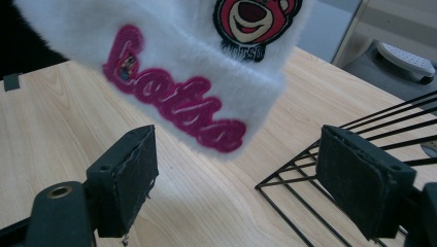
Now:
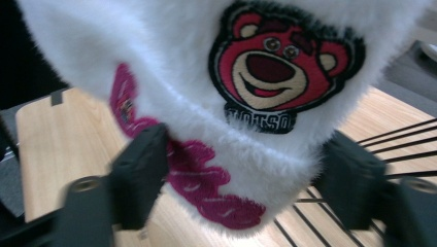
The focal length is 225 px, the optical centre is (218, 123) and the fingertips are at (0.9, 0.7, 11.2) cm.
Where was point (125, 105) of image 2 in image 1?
[127, 62]
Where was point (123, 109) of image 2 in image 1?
[124, 66]
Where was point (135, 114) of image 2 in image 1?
[138, 69]
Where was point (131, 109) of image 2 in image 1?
[134, 65]
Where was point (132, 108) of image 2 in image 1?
[135, 63]
